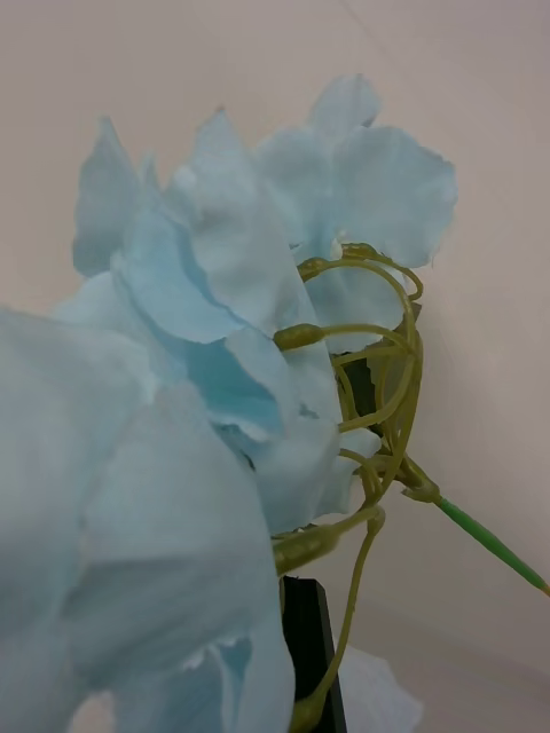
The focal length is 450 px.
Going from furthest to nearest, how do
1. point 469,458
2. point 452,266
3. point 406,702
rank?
point 452,266
point 469,458
point 406,702

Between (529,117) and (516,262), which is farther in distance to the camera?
(529,117)

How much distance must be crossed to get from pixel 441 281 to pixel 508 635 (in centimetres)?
16.6

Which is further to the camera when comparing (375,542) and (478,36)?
(478,36)

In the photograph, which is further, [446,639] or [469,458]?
[469,458]

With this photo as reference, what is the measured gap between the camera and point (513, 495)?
204 millimetres

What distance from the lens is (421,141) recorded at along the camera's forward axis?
10.37 inches

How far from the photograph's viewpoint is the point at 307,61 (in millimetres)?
276

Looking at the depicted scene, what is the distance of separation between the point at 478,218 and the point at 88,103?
229 mm

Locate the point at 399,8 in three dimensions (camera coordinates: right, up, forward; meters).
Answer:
(0.084, 0.240, 0.297)

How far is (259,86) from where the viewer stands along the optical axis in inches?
10.48

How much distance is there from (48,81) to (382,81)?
0.649ft

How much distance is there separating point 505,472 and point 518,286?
100 mm

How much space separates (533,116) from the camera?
27.6cm

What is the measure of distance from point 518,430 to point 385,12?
282 millimetres

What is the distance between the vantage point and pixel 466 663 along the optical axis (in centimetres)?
18.2

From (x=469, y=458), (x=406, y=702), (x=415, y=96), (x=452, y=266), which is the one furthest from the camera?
(x=415, y=96)

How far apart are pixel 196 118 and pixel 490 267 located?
185 mm

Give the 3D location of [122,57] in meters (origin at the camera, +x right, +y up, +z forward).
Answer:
(-0.090, 0.185, 0.265)

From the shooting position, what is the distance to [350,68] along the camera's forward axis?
277 mm

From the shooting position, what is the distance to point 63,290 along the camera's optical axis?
0.712 feet

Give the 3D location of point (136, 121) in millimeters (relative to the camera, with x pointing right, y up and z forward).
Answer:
(-77, 139, 251)

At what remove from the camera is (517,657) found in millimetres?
184
